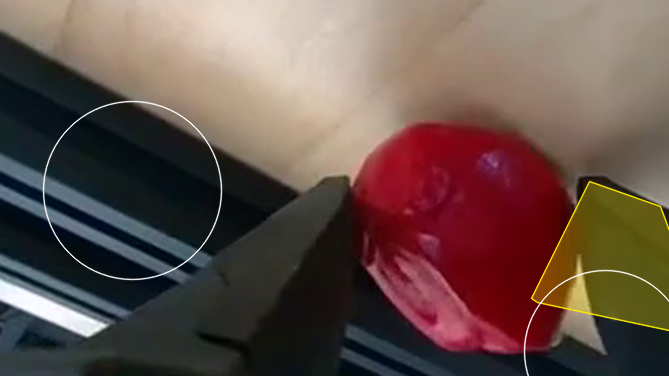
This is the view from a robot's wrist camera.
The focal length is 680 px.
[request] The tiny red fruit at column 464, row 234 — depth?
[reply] ~9.8 centimetres.
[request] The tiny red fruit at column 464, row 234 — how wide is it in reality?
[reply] ~3.2 centimetres.
